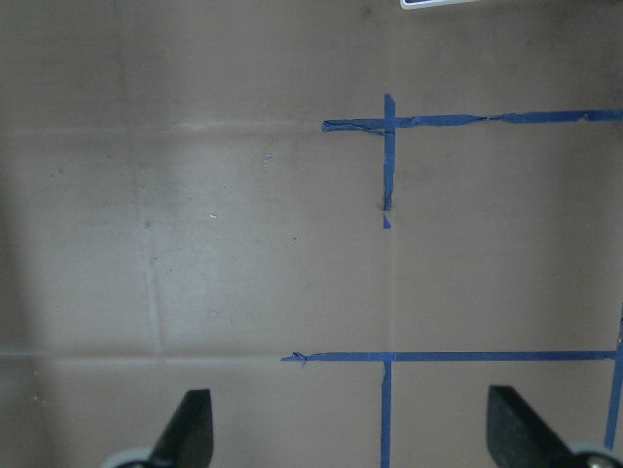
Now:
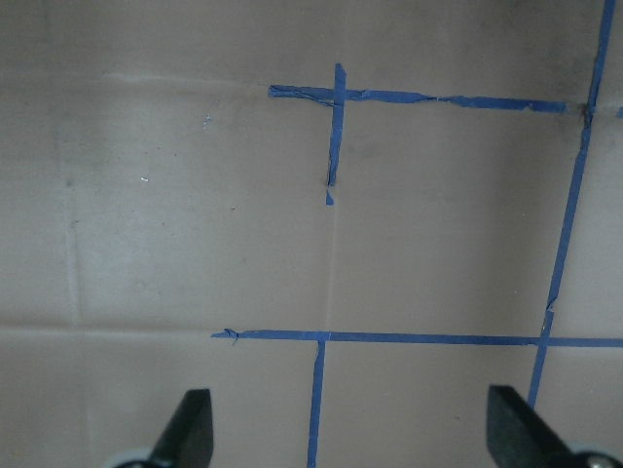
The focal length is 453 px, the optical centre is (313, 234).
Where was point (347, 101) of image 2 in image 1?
[397, 129]
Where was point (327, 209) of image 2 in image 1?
[385, 232]
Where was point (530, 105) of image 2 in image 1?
[585, 116]
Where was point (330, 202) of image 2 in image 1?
[387, 226]
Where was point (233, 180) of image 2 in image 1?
[293, 212]
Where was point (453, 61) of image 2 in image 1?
[501, 81]
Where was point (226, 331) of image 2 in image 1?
[294, 354]
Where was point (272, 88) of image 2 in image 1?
[325, 123]
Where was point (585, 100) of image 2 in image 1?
out of view
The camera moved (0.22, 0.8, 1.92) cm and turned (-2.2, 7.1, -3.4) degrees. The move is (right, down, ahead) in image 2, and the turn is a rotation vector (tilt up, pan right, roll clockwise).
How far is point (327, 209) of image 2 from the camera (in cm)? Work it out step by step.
In image 1: (385, 232)
Lens distortion: small
Without the rotation = (385, 232) rotated by (2.2, -7.1, 3.4) degrees = (329, 217)
Shift in y = 217 - 209 = 8 px, too small to triangulate
Depth ~ 43.9 cm
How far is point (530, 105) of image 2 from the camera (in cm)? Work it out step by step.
In image 1: (585, 116)
Lens distortion: small
Without the rotation = (585, 116) rotated by (2.2, -7.1, 3.4) degrees = (522, 119)
Shift in y = 119 - 105 = 14 px
Pixels from centre = 119 - 234 = -115 px
Depth = (focal length * move down - pixels from centre * move ahead) / shift = (453 * 0.8 - (-115) * 1.92) / 14 = (362.4 - (-220.8)) / 14 = 583.2 / 14 = 41.7 cm
